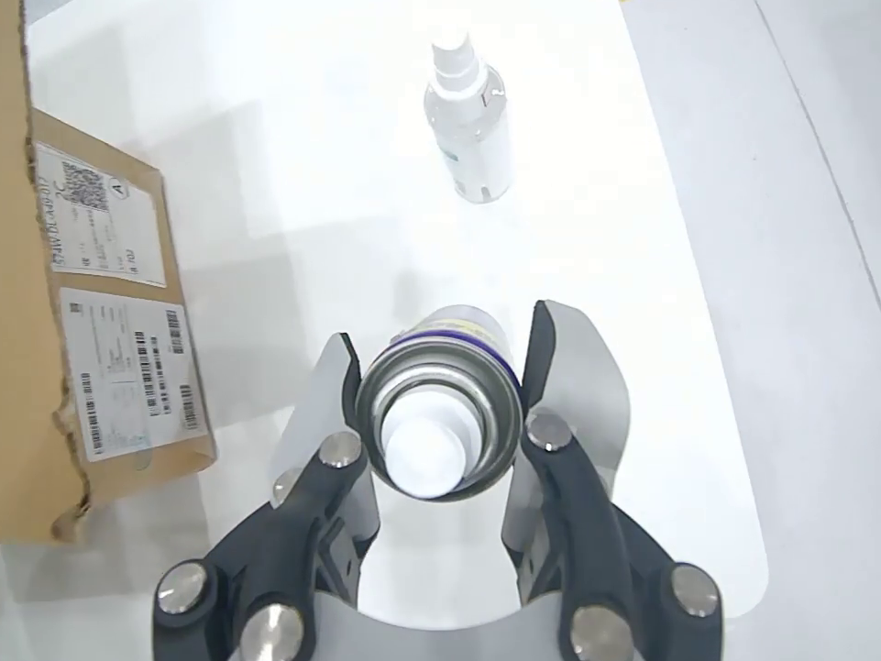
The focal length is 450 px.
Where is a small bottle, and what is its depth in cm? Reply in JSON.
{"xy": [465, 100], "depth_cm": 18.7}
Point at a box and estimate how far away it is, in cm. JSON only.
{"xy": [41, 376], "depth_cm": 19.8}
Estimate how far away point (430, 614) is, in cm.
28.9
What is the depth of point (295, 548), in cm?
6.9
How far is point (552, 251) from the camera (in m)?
0.288
